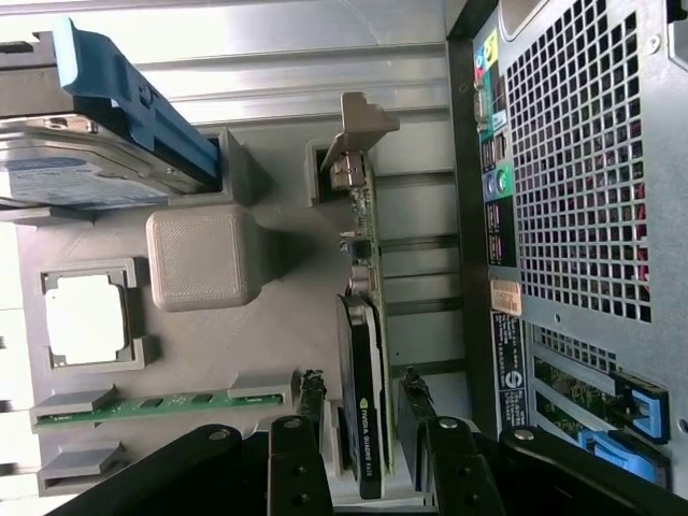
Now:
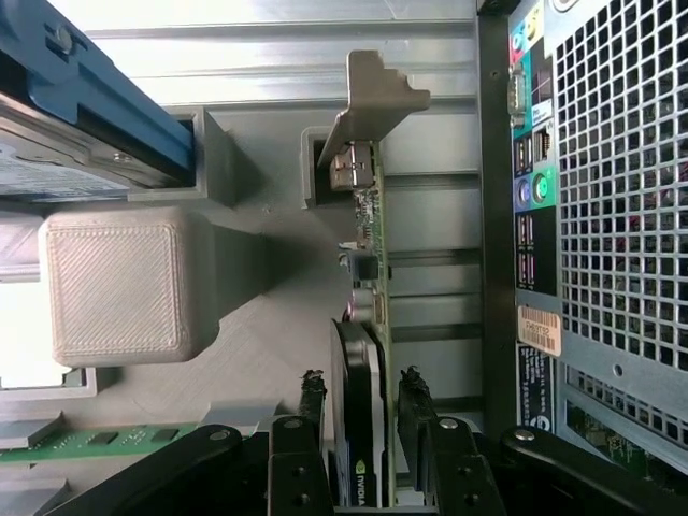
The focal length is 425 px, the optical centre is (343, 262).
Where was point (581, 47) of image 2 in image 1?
[522, 70]
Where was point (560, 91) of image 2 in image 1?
[511, 104]
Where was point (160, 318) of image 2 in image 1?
[228, 276]
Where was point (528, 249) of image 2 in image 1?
[495, 232]
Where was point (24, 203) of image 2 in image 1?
[77, 211]
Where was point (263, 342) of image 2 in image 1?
[280, 319]
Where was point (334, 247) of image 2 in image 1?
[336, 237]
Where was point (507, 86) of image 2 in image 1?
[473, 98]
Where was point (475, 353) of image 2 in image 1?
[457, 321]
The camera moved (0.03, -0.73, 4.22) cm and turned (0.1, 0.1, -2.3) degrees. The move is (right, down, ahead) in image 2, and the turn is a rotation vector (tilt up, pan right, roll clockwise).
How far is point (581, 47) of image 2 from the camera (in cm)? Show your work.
Same point in image 1: (522, 70)
Lens distortion: small
Corrected for the turn = (522, 70) rotated by (-0.1, -0.1, 2.3) degrees = (529, 78)
Disparity in x = 529 - 581 = -52 px
Pixels from centre = 529 - 343 = 186 px
Depth = (focal length × move right - pixels from centre × move ahead) / disparity = (425 × 0.03 - 186 × 4.22) / (-52) = (12.75 - 784.92) / (-52) = -772.17 / (-52) = 14.8 cm
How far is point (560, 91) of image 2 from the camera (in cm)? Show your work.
Same point in image 1: (511, 104)
Lens distortion: small
Corrected for the turn = (511, 104) rotated by (-0.1, -0.1, 2.3) degrees = (516, 112)
Disparity in x = 516 - 560 = -44 px
Pixels from centre = 516 - 343 = 173 px
Depth = (focal length × move right - pixels from centre × move ahead) / disparity = (425 × 0.03 - 173 × 4.22) / (-44) = (12.75 - 730.06) / (-44) = -717.31 / (-44) = 16.3 cm
